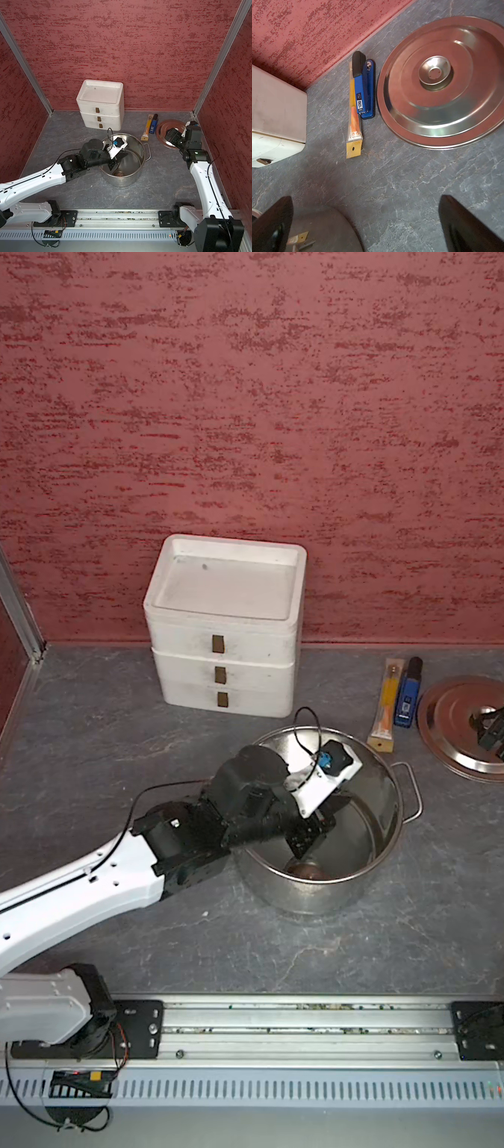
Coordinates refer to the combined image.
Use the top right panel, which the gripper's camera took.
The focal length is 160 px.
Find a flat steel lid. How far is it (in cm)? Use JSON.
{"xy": [451, 81], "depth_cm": 28.8}
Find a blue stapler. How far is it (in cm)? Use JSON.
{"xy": [366, 88], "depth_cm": 37.2}
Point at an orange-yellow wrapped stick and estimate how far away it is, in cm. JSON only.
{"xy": [353, 113], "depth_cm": 38.9}
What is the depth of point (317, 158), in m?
0.438
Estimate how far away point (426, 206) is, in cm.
26.7
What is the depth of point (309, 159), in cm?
45.5
